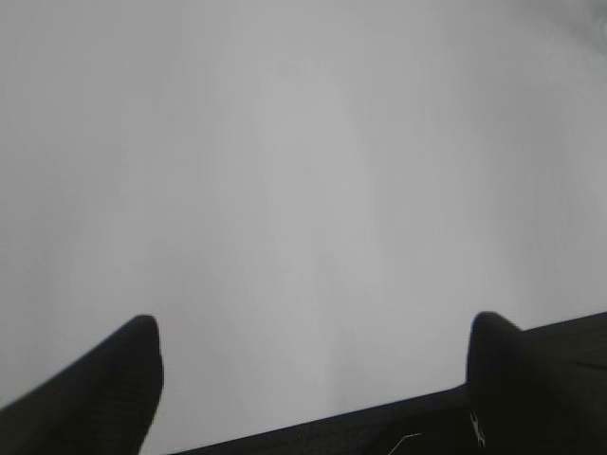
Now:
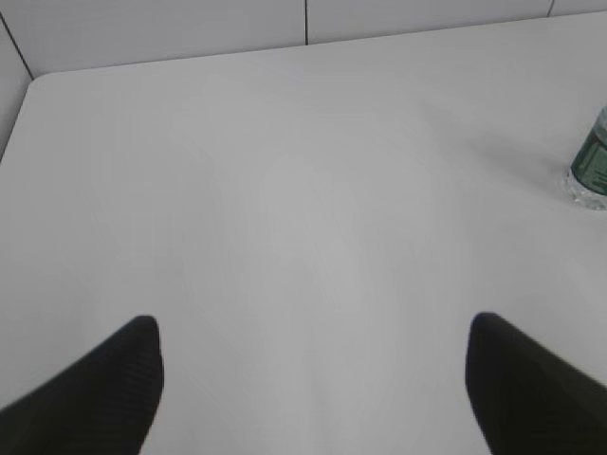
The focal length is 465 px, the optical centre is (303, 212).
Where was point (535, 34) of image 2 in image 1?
out of view
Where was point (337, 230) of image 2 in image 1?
[329, 101]
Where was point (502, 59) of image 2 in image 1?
out of view
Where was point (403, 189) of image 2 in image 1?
[411, 43]
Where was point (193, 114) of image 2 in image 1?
out of view
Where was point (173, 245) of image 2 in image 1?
[132, 123]
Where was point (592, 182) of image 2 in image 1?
out of view
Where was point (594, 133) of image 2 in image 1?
out of view
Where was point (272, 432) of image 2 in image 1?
[257, 336]
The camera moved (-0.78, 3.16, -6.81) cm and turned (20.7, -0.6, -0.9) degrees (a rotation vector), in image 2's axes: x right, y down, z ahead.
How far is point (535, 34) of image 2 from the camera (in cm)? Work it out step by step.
Match in image 1: out of view, so can't triangulate
Estimated depth ≈ 69.0 cm
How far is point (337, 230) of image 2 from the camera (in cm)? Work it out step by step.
Match in image 1: (329, 101)
Lens distortion: small
Without the rotation = (329, 101) rotated by (-20.7, 0.6, 0.9) degrees = (334, 272)
Disparity in y = 272 - 230 = 42 px
Pixels from centre = 272 - 212 = 60 px
Depth = (focal length · move down - pixels from centre · move ahead) / disparity = (465 · 3.16 - 60 · (-6.81)) / 42 = (1469.4 - (-408.6)) / 42 = 1878 / 42 = 44.7 cm
